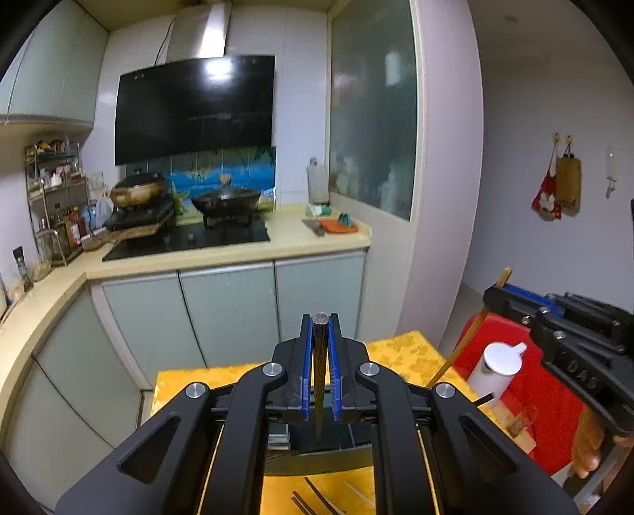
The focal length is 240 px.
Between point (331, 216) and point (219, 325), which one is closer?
point (219, 325)

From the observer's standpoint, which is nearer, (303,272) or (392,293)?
(392,293)

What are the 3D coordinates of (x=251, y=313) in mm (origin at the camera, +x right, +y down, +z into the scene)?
(-261, 204, 946)

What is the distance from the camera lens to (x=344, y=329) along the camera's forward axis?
1.150 m

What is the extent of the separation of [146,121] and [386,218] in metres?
1.209

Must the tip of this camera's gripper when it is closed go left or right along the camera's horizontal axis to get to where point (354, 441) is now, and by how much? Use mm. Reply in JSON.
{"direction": "right", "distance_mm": 47}

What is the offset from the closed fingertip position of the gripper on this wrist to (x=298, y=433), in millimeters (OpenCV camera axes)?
(-22, 179, 122)

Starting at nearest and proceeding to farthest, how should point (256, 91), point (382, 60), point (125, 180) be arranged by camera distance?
point (382, 60) < point (125, 180) < point (256, 91)

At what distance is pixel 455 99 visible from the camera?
56.2 centimetres

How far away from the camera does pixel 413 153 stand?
2.137 ft

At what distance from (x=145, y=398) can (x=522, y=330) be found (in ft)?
5.662

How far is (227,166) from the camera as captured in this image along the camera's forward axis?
1187mm

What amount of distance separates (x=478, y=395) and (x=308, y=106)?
152.9 cm

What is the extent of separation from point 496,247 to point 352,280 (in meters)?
1.510

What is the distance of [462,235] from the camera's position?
2.576ft

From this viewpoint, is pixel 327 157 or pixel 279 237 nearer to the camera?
pixel 279 237

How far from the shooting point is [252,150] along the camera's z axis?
1.196 metres

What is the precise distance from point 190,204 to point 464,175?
4.290ft

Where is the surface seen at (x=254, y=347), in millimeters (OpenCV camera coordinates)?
(-274, 376, 1019)

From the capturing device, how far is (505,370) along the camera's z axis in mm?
456

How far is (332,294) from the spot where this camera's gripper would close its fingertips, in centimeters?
91.5

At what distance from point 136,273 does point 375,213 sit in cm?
94.4

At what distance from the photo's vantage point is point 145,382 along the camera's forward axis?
92.0cm

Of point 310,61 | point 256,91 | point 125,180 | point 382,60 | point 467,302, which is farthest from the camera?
point 467,302

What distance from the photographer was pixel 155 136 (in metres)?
0.879

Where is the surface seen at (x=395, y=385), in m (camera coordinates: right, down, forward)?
(0.024, 0.038, 0.066)

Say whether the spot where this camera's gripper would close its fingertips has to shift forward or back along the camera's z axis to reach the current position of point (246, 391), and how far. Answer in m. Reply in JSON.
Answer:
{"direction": "back", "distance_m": 0.066}
